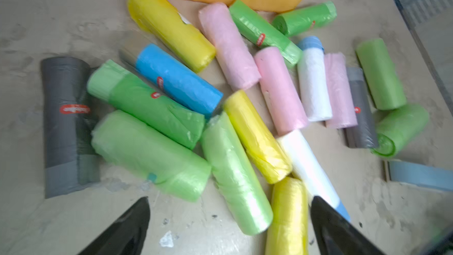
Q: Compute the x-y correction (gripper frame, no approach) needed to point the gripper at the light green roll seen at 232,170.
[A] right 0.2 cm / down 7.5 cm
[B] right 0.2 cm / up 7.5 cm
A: [A]
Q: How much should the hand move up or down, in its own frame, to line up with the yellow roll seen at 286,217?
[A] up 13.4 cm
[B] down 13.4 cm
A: [B]
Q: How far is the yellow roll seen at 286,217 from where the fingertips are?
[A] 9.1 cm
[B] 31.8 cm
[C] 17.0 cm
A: [C]
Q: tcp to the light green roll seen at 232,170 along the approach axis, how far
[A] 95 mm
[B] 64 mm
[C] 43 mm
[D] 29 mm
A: [A]
